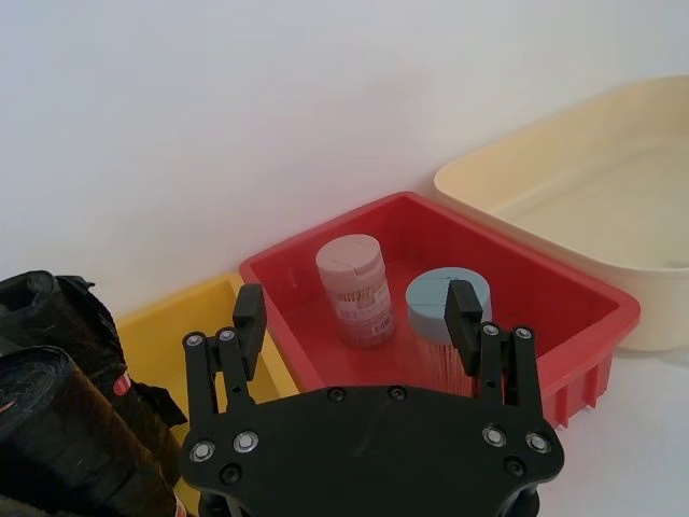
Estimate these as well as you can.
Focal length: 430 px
The camera's distance to the spot at pixel 59,225 comes out to 30.3cm.
Measured from the camera, the closer of the spot at pixel 540,313 and the spot at pixel 253,149 is the spot at pixel 540,313.
In the real scene, the spot at pixel 59,225 and the spot at pixel 397,489 are separated by 31.3cm, point to point.
Relative to the camera, the spot at pixel 256,467 sits at a depth of 9.4cm.
In the real scene, the spot at pixel 581,37 and the spot at pixel 540,313 are separated by 35.0cm, point to point.
The spot at pixel 397,489 appears at a camera distance of 8.9cm.
The camera is separated from the spot at pixel 272,448 by 9.8cm.
Straight-line distance, the spot at pixel 272,448 to the spot at pixel 256,467: 0.6cm.
